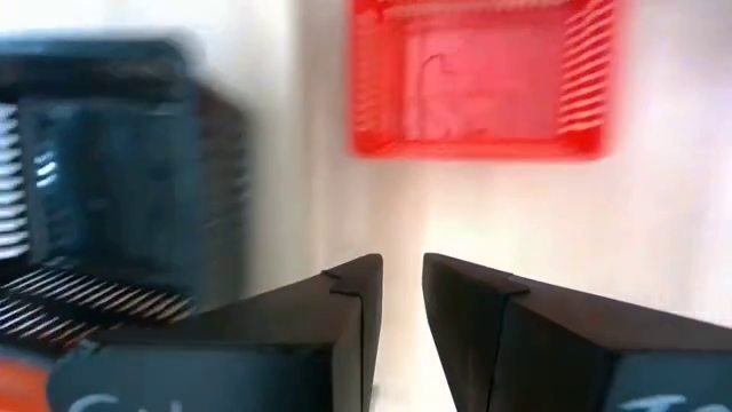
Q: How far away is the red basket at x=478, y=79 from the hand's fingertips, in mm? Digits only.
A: 199
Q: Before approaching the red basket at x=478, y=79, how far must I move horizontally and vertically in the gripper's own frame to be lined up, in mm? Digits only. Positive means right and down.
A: [66, -53]
